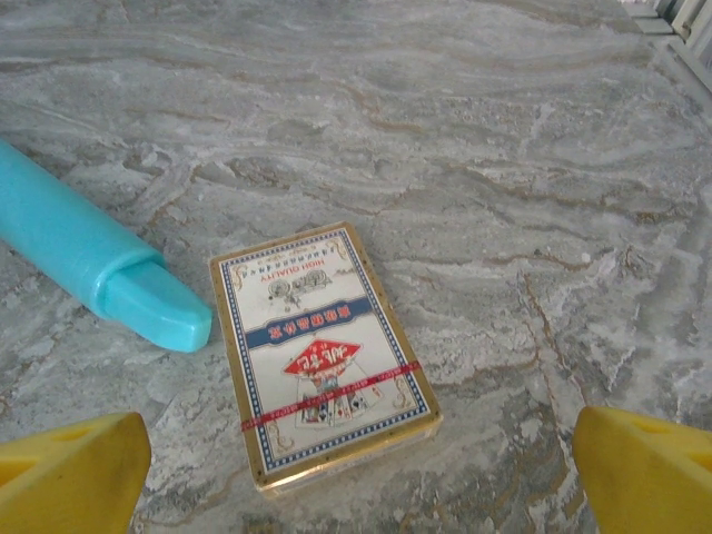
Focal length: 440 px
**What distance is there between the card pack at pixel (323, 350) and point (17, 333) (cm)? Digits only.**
13

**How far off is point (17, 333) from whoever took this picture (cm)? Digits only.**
17

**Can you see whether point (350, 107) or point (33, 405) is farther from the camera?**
point (350, 107)

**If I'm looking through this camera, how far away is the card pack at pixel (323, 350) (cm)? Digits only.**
15

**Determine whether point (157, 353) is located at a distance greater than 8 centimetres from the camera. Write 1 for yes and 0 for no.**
1

